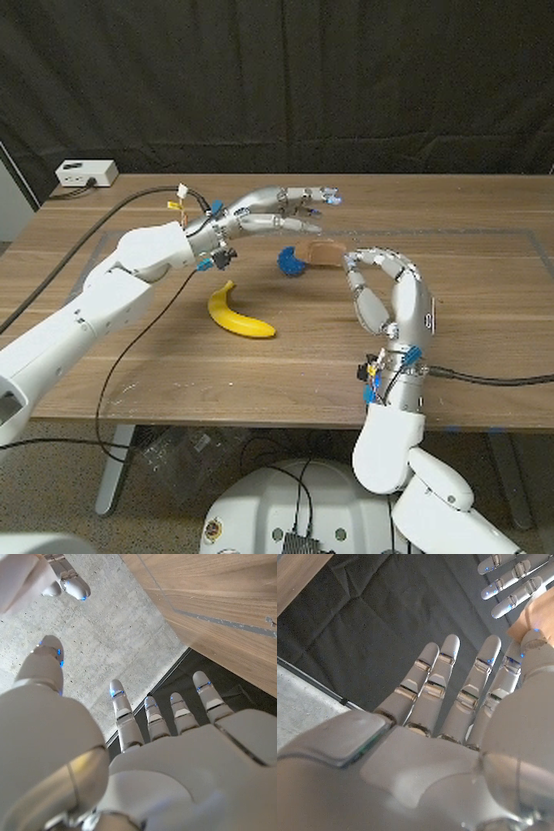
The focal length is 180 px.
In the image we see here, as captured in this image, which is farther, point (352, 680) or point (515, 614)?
point (352, 680)

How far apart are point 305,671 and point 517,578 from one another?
0.857 meters

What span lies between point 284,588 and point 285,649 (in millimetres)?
342

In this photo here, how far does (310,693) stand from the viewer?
883mm

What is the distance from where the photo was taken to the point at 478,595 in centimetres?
64.2

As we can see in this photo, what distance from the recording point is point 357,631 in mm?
760

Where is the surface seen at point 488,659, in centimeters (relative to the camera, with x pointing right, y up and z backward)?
(5.5, 2.3, -12.7)

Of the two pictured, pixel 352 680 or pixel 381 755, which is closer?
pixel 381 755

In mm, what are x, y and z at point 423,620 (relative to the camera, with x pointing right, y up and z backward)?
(38, 256, -712)

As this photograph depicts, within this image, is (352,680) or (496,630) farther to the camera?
(352,680)

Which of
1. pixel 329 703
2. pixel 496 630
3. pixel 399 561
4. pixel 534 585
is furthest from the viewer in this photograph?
pixel 329 703

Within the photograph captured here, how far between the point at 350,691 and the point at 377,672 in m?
0.156

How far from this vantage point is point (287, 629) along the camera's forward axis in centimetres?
77.4

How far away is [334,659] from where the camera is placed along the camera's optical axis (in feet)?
2.716

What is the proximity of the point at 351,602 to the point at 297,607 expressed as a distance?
17.3 centimetres

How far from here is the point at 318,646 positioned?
803 millimetres

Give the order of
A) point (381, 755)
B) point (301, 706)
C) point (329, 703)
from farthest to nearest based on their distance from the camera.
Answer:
point (329, 703) → point (301, 706) → point (381, 755)

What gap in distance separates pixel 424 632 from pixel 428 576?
0.585 ft

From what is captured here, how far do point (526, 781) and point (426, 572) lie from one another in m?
0.709

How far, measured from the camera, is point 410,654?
0.792m

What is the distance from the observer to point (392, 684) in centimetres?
88.1

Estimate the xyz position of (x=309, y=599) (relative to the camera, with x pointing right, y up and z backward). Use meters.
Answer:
(-0.334, 0.283, -0.714)

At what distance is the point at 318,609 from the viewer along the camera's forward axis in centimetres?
73.0
